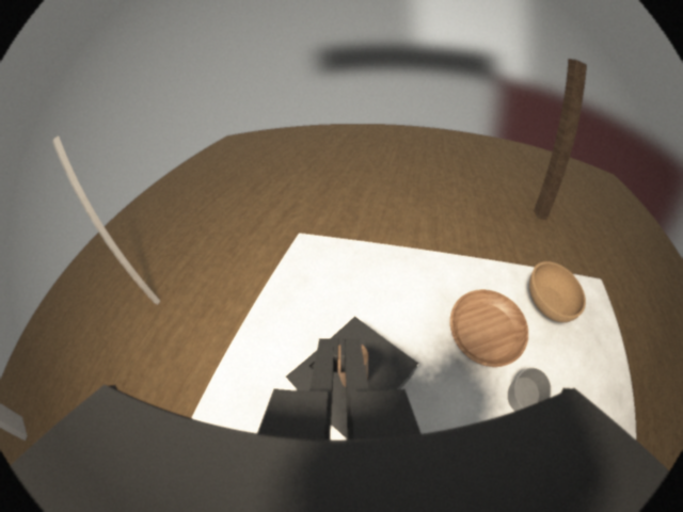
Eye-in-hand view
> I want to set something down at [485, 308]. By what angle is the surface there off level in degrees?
2
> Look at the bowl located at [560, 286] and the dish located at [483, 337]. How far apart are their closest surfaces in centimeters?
2.8
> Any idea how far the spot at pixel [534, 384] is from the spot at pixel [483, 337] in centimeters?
9.4
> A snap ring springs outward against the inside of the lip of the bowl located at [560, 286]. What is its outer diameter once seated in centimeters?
9.7
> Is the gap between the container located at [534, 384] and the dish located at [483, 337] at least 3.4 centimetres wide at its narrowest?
Nope.
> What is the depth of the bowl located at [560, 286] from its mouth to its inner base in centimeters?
3.1
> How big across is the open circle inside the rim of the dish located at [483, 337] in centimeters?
10.6
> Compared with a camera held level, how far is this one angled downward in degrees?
44
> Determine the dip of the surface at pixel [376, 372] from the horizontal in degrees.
0
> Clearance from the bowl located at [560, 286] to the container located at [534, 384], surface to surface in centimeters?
8.2
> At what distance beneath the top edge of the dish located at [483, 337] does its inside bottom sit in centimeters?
1.3
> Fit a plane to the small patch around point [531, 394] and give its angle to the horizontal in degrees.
0
